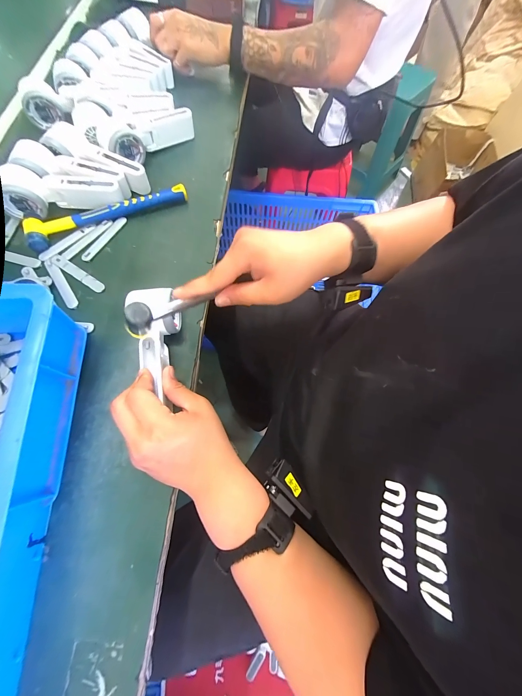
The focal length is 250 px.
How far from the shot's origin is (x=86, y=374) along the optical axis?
332 mm

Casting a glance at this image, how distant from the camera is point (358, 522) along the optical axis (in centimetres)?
21.3

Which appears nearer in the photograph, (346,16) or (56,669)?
(56,669)

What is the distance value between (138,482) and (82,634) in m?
0.14

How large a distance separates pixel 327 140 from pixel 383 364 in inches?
32.08

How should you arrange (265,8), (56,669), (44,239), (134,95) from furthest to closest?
(265,8) → (134,95) → (44,239) → (56,669)

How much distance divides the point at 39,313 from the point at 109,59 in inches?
22.24

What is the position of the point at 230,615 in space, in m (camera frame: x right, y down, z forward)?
(-0.042, 0.366, 0.348)

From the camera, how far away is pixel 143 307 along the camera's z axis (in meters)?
0.23

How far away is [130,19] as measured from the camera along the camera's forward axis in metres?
0.51

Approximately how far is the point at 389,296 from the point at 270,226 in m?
0.87

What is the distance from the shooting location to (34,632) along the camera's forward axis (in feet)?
0.79

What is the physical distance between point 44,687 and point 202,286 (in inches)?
15.79

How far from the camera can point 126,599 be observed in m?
0.25

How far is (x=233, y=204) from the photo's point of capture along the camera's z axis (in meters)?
0.93

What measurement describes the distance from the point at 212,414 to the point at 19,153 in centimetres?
47.1

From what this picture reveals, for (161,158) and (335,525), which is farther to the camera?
(161,158)

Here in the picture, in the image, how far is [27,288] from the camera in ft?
0.86

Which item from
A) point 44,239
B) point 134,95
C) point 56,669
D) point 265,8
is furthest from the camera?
point 265,8

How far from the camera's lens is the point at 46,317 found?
0.26 m

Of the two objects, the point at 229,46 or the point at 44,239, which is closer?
the point at 44,239

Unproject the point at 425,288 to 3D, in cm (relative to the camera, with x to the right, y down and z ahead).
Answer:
(15.7, -5.6, 24.2)

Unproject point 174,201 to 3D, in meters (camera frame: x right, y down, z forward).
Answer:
(-0.143, -0.242, 0.420)
